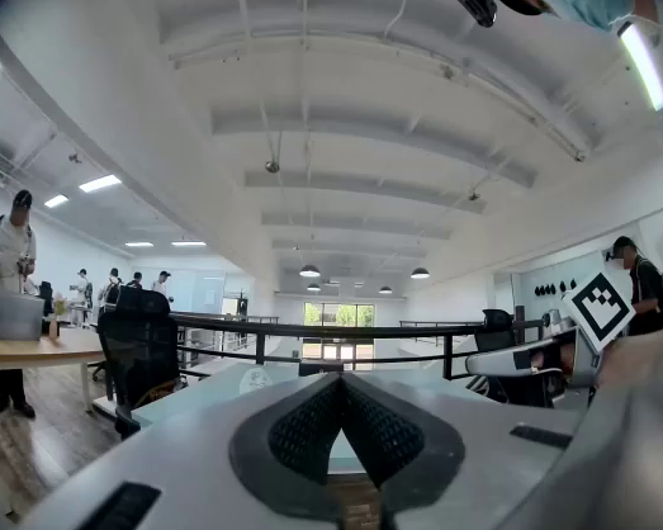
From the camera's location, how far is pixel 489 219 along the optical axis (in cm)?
446.5

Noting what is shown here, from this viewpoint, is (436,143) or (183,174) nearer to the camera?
(183,174)

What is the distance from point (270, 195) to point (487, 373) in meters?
4.937

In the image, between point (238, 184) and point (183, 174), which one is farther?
point (238, 184)

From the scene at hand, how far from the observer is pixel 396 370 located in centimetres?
106.1

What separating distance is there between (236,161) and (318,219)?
103.87 inches

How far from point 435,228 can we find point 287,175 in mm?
4505

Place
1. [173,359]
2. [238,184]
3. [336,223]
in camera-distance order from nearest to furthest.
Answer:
[173,359], [238,184], [336,223]

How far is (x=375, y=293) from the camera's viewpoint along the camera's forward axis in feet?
22.915

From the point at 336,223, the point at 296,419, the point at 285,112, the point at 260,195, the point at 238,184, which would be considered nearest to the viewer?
the point at 296,419

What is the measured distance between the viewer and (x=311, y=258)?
6.971m

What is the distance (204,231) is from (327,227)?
3250 millimetres

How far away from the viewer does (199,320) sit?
122.6 centimetres

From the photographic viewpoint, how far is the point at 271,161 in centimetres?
239.3

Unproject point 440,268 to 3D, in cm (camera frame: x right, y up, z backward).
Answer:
(365.6, -6.4, -592.0)

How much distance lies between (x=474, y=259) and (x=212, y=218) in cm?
658.6

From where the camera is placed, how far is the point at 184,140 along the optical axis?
6.681 feet

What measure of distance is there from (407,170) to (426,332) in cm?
349.1

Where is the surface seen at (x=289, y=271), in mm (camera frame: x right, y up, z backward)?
(-1599, -258, -7265)

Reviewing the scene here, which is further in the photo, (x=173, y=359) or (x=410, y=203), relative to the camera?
(x=410, y=203)

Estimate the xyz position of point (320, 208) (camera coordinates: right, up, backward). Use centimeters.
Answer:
(-30.0, 147.2, -494.0)

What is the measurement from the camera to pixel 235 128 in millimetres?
2481

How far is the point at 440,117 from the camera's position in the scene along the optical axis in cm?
234.3
